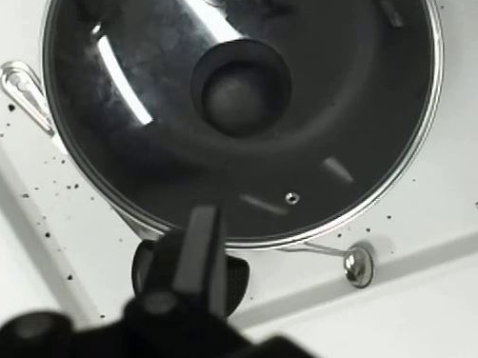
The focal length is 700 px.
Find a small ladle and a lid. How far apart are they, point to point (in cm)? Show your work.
Small ladle: at (358, 265), depth ≈ 62.5 cm
Lid: at (339, 48), depth ≈ 51.1 cm
Gap in the image plane ≈ 17.9 cm
Depth gap = 62.5 - 51.1 = 11.4 cm
Straight-line distance = √(gap in the image plane² + depth gap²) = √(17.9² + 11.4²) = 21.2 cm
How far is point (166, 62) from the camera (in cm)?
52.0
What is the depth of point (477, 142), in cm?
58.0
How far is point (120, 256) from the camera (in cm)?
62.9
